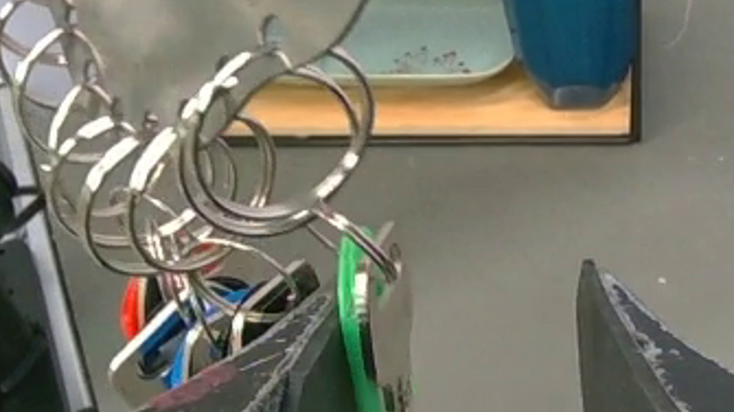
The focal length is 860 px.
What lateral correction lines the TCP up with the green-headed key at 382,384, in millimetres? left 13 millimetres
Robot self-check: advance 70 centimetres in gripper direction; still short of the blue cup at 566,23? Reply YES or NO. NO
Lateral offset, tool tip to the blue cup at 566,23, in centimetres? right 4.6 centimetres
